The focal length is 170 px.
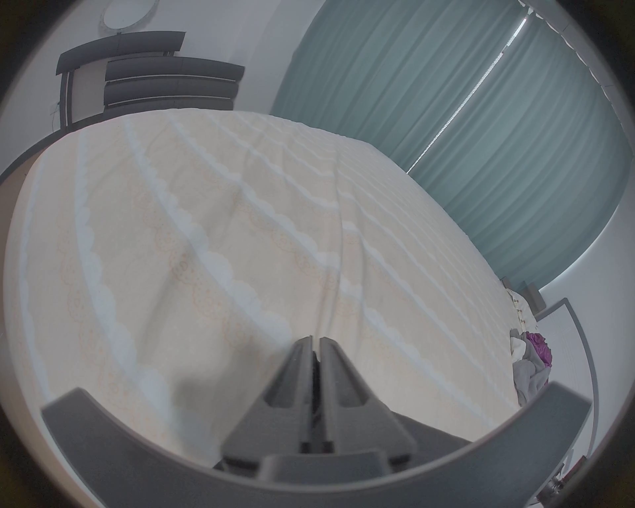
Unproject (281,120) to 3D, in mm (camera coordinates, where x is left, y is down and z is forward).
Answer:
(106, -397, 425)

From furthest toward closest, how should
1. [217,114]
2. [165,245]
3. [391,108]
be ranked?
[391,108] → [217,114] → [165,245]

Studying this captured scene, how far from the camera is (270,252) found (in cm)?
13.9

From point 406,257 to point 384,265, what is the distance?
69 millimetres

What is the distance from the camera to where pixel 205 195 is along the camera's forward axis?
141mm

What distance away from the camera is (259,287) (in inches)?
4.61

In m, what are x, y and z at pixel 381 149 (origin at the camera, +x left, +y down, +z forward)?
(-0.535, -0.870, 1.248)

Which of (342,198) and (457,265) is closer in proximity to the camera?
(342,198)

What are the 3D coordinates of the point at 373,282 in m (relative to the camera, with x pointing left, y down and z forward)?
(-0.060, 0.030, 0.177)

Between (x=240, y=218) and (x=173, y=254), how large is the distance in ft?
0.21

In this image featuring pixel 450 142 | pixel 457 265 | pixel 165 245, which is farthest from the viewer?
pixel 450 142

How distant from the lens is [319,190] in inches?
9.47

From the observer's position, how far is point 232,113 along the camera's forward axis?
11.91 inches

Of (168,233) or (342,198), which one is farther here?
(342,198)

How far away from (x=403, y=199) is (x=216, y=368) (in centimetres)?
53.7

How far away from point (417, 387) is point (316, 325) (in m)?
0.12

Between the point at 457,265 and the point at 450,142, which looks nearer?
the point at 457,265

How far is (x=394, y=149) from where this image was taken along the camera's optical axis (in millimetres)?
1180

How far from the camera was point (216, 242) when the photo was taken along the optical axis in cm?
12.0

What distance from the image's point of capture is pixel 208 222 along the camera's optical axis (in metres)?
0.13

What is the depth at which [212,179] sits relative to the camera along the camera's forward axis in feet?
0.52

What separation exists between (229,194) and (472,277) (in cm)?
62.0

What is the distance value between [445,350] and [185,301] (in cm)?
27.6
